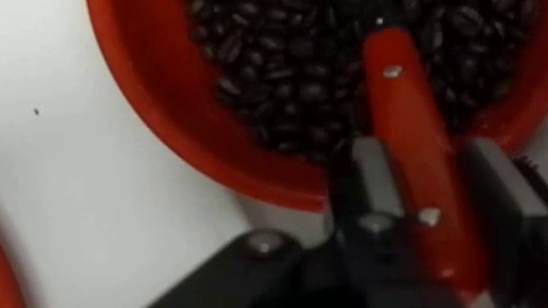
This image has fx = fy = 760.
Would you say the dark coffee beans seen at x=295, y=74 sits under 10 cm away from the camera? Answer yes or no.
No.
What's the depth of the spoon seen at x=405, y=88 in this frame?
18.3 cm.
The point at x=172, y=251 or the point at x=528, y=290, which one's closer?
The point at x=528, y=290.
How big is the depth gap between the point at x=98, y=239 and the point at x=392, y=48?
12.3 cm.
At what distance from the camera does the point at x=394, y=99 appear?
18.1 cm.
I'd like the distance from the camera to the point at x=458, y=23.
24.9 cm.
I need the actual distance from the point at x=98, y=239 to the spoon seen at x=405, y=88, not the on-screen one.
18.1 cm.
